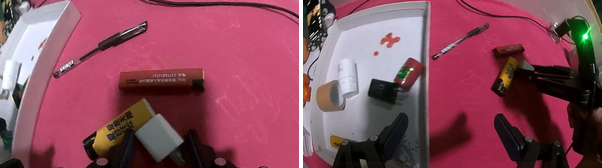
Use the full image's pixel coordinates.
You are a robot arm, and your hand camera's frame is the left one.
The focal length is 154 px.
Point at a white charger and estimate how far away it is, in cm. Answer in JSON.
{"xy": [160, 139], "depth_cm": 10.4}
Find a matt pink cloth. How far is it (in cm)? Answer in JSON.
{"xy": [249, 78], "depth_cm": 12.8}
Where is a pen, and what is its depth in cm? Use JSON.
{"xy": [103, 49], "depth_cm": 17.2}
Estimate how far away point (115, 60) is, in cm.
16.6
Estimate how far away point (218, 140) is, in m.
0.120
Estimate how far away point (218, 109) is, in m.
0.127
